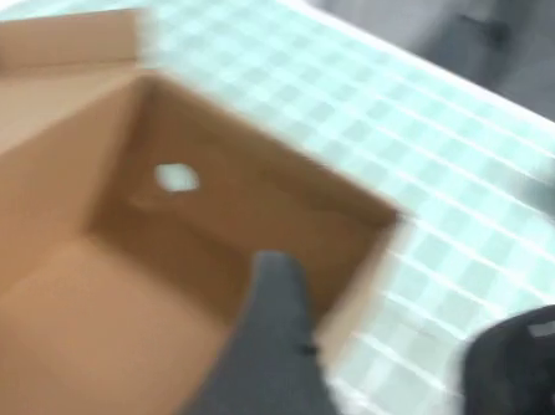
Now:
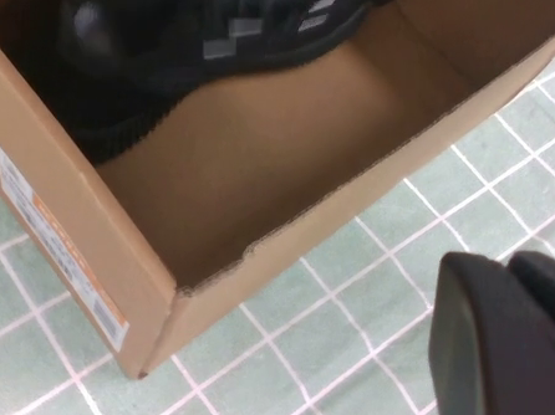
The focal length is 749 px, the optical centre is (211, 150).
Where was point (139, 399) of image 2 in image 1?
out of view
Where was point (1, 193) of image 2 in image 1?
out of view
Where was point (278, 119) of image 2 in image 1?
[148, 388]
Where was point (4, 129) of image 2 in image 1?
out of view
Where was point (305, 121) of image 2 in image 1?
[175, 382]
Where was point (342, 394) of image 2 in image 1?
out of view
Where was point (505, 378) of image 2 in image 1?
on the gripper
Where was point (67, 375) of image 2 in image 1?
out of view
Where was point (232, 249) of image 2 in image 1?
out of view
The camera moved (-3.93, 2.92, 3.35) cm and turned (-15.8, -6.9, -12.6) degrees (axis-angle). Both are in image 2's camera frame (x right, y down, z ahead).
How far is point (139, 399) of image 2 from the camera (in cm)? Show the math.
Same point in image 1: out of view, so can't triangulate
Estimated depth ≈ 37.2 cm
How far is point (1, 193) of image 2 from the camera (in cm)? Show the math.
Same point in image 1: out of view, so can't triangulate
Estimated depth ≈ 40.1 cm
